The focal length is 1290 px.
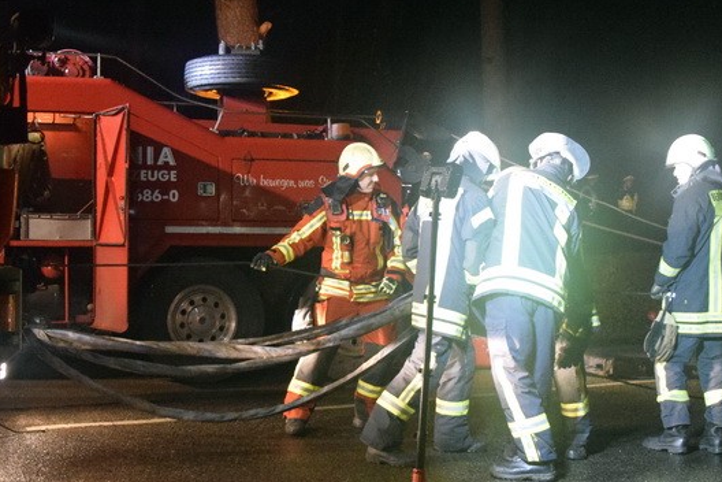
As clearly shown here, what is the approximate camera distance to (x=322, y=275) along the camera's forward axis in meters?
8.71

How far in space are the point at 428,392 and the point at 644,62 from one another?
19.6 metres

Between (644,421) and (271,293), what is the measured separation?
420 cm

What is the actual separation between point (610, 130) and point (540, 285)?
17719 millimetres

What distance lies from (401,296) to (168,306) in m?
3.81

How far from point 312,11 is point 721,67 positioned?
27.5ft

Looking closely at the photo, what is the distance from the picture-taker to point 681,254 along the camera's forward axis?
8028 millimetres

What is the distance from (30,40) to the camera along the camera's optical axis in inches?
245

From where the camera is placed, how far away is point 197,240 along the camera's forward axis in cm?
1210

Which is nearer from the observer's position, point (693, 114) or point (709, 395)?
point (709, 395)

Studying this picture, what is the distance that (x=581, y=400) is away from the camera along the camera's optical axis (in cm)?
804

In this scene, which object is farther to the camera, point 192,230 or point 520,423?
point 192,230

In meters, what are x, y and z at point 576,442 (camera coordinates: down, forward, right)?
(1.23, 7.90, 1.31)

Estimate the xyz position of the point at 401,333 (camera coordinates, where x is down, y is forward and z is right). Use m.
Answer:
(0.59, 8.30, 0.26)

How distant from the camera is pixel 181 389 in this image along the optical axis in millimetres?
10727

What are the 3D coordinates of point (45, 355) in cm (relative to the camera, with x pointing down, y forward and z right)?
(65, 729, -180)

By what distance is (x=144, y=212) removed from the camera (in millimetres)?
11803

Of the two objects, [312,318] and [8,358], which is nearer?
[8,358]

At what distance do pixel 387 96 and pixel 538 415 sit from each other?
1490 centimetres

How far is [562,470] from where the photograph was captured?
24.1ft

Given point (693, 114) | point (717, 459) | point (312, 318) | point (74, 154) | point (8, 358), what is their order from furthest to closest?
1. point (693, 114)
2. point (74, 154)
3. point (312, 318)
4. point (717, 459)
5. point (8, 358)

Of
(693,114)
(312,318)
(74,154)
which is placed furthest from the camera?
(693,114)

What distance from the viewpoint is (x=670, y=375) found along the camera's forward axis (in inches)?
320
